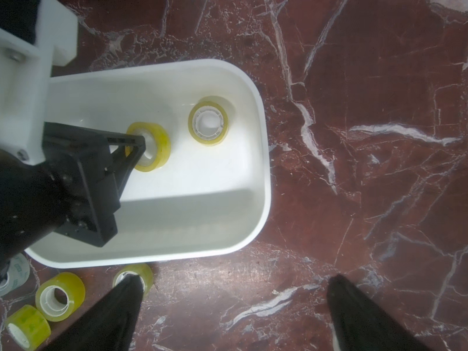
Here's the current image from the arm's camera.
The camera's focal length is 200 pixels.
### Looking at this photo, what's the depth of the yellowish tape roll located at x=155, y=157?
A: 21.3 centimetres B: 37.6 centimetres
A

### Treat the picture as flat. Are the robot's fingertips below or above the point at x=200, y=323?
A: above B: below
A

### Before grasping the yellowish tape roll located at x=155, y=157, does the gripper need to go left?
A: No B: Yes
B

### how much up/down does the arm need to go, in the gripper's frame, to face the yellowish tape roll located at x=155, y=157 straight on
0.6 centimetres up.

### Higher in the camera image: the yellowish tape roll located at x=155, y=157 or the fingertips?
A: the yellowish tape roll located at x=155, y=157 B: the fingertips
A

